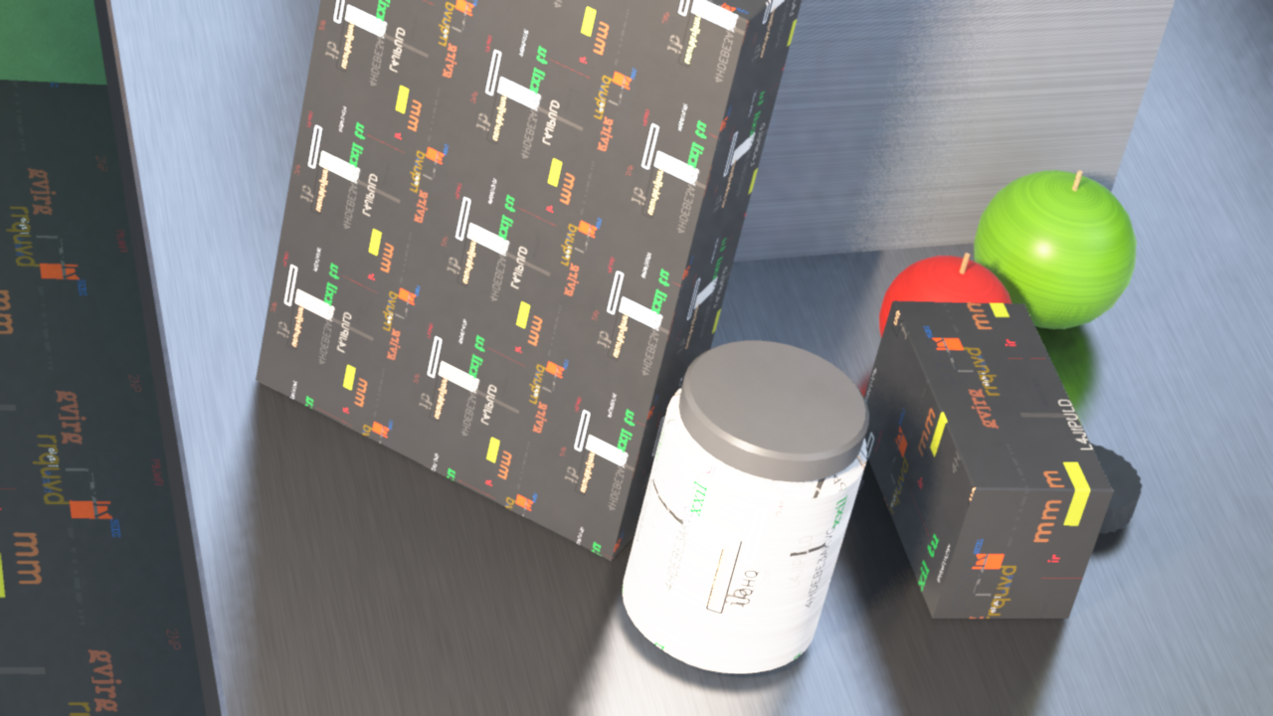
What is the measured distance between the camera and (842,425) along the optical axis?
1533 mm

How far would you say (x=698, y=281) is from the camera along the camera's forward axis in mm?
1557

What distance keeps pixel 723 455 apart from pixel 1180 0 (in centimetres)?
69.7

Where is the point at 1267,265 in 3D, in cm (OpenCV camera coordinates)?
(32.2, -4.7, 191.5)

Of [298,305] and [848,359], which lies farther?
[848,359]

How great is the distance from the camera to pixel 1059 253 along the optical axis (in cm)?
178.3

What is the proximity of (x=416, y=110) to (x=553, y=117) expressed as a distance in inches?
2.62

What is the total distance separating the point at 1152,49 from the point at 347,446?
46.3 cm

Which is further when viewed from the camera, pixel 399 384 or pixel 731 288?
pixel 731 288

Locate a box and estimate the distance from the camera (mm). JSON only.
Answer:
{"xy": [983, 460], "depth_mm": 1610}

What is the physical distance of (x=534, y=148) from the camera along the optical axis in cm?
154.0

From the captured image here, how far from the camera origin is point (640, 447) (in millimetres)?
1589

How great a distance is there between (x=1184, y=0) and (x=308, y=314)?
2.225ft

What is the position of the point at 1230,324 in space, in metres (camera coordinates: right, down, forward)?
(0.295, -0.017, 1.865)

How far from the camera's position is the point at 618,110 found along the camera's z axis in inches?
59.46

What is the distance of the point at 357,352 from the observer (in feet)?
5.379

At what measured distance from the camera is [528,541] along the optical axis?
1626mm

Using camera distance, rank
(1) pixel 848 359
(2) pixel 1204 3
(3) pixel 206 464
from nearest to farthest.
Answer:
(3) pixel 206 464 → (1) pixel 848 359 → (2) pixel 1204 3
